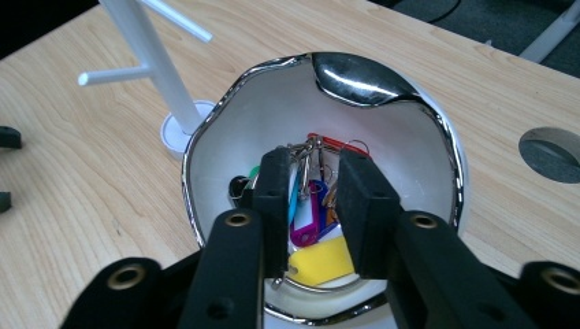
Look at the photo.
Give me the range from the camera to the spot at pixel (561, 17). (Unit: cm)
From where the picture was taken, the spot at pixel (561, 17) is about 113.4 cm away.
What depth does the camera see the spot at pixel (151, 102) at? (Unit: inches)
The distance from the camera to the spot at pixel (151, 102) is 11.9 in.
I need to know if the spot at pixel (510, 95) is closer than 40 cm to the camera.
Yes
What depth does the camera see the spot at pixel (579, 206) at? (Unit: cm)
In this image, the depth of the spot at pixel (579, 206) is roughly 19.7 cm.
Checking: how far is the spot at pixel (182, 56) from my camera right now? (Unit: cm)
Measured from the camera, the spot at pixel (182, 56) is 33.5 cm away.
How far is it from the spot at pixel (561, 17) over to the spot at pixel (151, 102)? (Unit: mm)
distance from the spot at pixel (561, 17) to the spot at pixel (151, 102) is roughly 1532 mm
